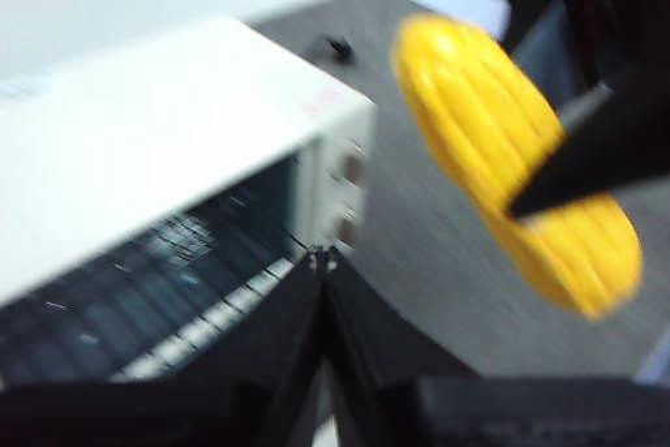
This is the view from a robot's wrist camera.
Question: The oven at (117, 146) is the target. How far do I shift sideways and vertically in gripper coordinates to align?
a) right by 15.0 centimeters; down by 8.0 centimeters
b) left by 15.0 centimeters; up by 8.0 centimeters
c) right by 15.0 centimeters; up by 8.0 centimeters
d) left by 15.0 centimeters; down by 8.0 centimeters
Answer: d

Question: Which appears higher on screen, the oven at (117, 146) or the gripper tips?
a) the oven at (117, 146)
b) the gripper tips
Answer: a

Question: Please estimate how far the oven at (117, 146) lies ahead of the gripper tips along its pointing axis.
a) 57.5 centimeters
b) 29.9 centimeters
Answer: b

